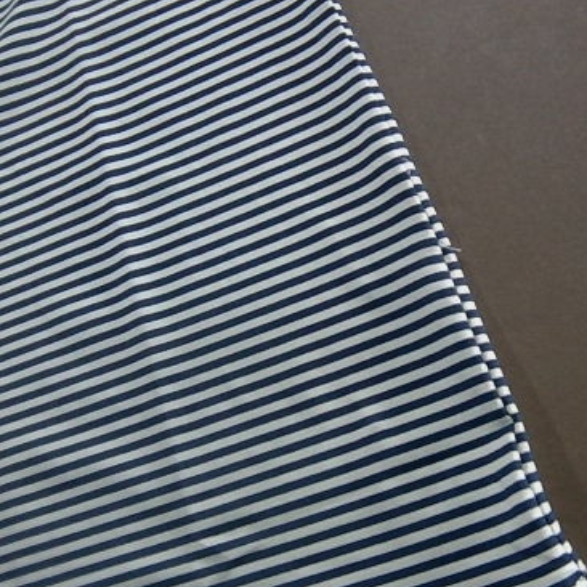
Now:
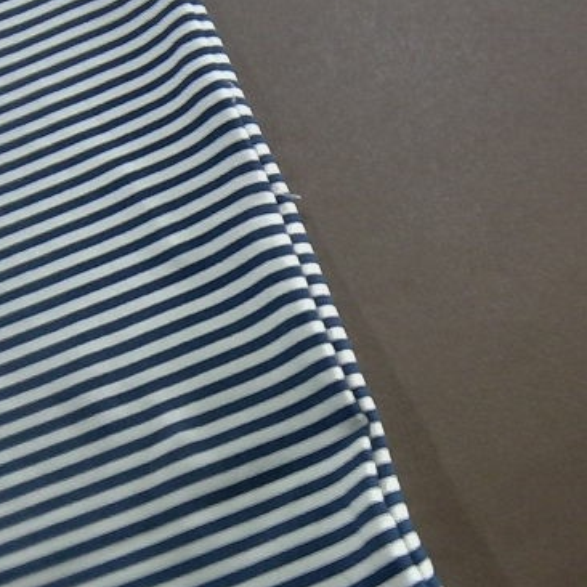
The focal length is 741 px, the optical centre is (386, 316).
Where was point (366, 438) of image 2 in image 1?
[512, 433]
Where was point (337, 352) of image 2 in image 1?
[490, 369]
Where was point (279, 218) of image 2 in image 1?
[445, 266]
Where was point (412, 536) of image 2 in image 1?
[546, 504]
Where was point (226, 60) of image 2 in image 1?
[401, 137]
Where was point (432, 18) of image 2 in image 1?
[562, 104]
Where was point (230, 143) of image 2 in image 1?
[406, 206]
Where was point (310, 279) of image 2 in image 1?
[468, 314]
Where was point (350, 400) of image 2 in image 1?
[500, 405]
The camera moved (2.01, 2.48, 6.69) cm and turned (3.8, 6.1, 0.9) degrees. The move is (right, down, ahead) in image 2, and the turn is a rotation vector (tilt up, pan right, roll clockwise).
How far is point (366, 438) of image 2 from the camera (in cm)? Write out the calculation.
Same point in image 1: (512, 433)
Lens distortion: small
Without the rotation = (512, 433) rotated by (-3.8, -6.1, -0.9) degrees = (435, 481)
Shift in x = 435 - 366 = 69 px
Pixels from centre = 435 - 386 = 49 px
Depth = (focal length * move right - pixels from centre * move ahead) / shift = (741 * 2.01 - 49 * 6.69) / 69 = (1489.41 - 327.81) / 69 = 1161.6 / 69 = 16.8 cm
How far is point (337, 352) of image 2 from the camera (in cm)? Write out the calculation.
Same point in image 1: (490, 369)
Lens distortion: small
Without the rotation = (490, 369) rotated by (-3.8, -6.1, -0.9) degrees = (412, 417)
Shift in x = 412 - 337 = 75 px
Pixels from centre = 412 - 386 = 26 px
Depth = (focal length * move right - pixels from centre * move ahead) / shift = (741 * 2.01 - 26 * 6.69) / 75 = (1489.41 - 173.94) / 75 = 1315.47 / 75 = 17.5 cm
